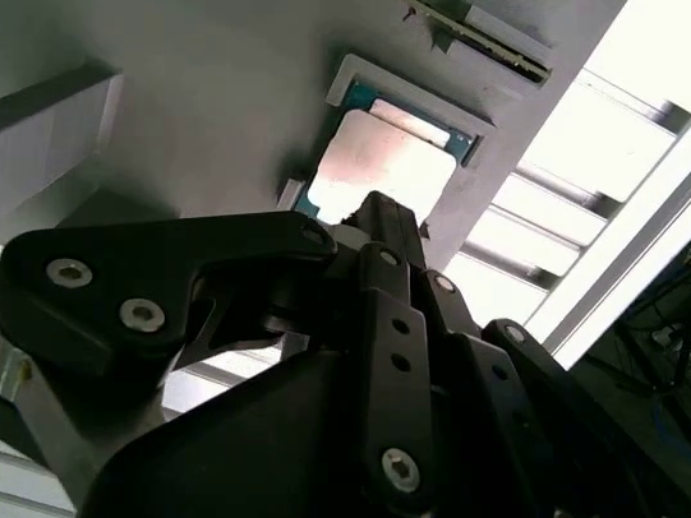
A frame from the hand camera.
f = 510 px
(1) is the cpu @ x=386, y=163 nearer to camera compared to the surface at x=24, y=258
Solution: no
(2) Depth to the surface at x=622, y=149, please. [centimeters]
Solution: Roughly 19.1 centimeters from the viewpoint.
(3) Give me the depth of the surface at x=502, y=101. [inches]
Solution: Close to 6.9 inches.
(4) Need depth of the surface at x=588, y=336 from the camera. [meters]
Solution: 0.237 meters or so.
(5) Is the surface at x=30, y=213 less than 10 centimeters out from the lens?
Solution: no
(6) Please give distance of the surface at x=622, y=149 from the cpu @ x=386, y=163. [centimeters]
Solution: roughly 9.4 centimeters
